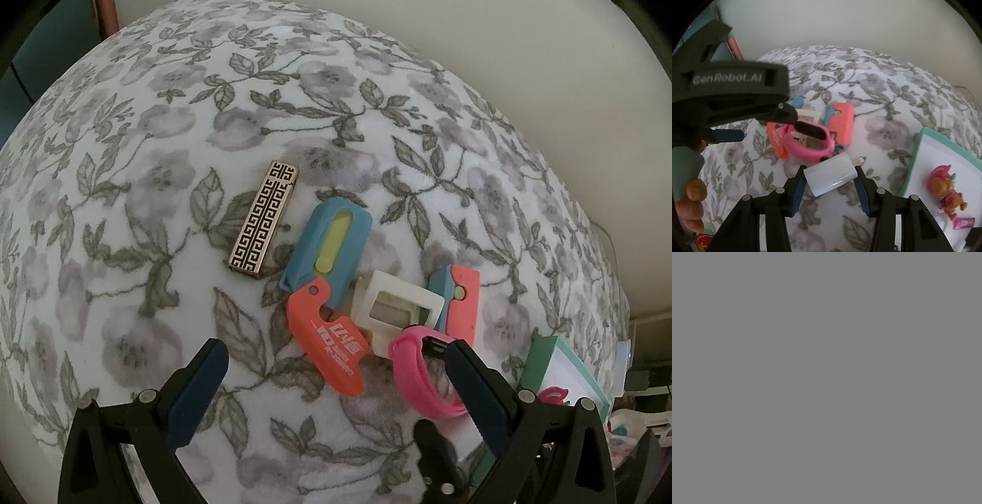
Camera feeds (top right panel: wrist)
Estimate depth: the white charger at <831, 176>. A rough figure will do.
Approximately 9 cm
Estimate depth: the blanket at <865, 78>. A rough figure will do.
Approximately 23 cm
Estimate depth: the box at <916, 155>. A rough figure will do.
Approximately 11 cm
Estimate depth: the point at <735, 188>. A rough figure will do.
Approximately 15 cm
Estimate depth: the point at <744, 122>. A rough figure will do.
Approximately 22 cm
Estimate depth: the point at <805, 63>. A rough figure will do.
Approximately 31 cm
